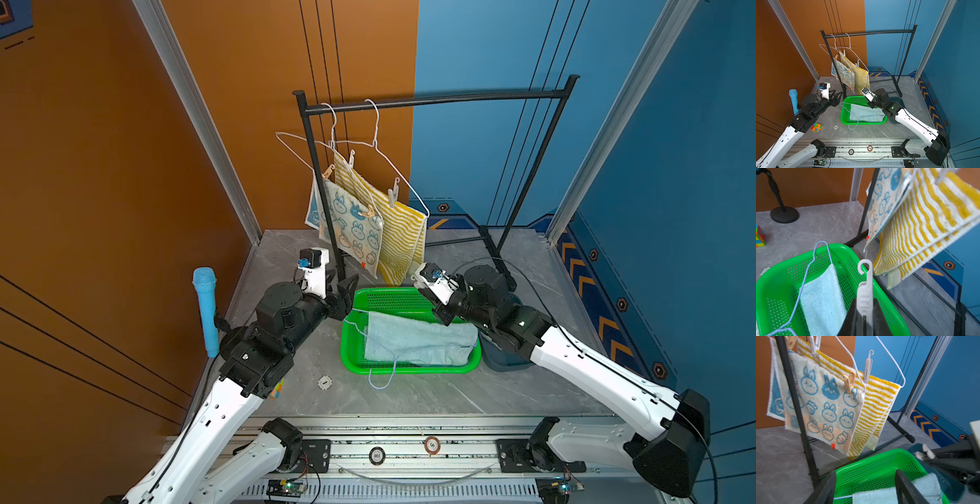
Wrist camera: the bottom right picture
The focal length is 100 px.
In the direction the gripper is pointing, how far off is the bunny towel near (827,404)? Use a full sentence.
Moving straight along its axis, the tool tip reaches the level of the bunny towel near (827,404) after 22 centimeters.
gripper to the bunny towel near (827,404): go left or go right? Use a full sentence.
Horizontally, the bunny towel near (827,404) is offset from the gripper to the left.
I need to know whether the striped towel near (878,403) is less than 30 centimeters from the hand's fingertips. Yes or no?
yes
